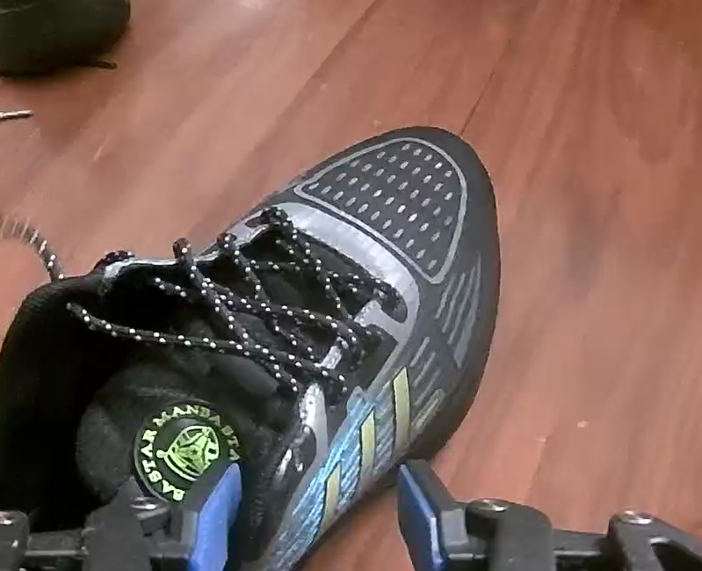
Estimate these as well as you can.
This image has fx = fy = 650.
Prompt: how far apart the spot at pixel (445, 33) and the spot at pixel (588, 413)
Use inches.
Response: 9.8 in

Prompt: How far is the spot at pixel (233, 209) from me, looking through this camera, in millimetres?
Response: 305 mm

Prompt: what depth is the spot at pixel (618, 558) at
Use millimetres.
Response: 77 mm

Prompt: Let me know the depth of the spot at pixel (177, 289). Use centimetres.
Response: 16.5 cm

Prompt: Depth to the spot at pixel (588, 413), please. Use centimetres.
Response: 26.0 cm

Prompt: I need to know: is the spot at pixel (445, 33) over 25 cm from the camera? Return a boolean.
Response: true

